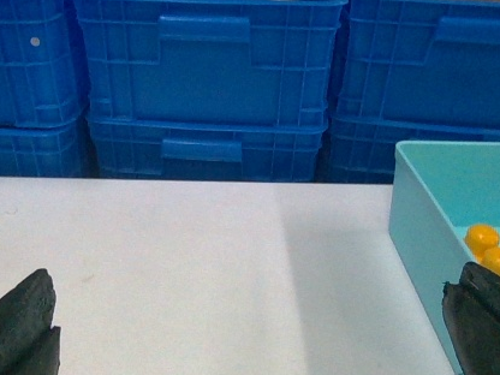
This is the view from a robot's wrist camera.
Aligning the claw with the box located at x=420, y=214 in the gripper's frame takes 0.169 metres to the right and 0.175 metres down.
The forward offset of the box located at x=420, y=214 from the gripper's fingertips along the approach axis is 0.259 metres.
